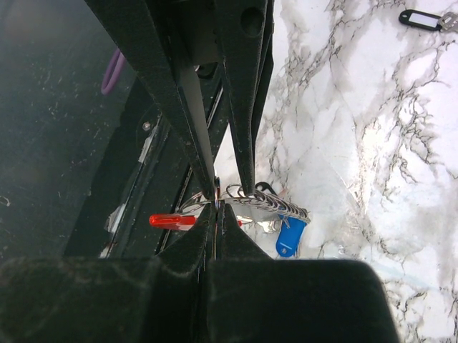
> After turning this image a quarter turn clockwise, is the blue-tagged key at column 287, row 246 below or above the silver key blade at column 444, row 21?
Above.
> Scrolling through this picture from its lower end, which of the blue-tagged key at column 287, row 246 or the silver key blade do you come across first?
The blue-tagged key.
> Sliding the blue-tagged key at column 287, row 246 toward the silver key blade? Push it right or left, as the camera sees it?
Right.
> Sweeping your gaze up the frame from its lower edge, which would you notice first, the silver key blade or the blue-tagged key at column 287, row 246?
The blue-tagged key.
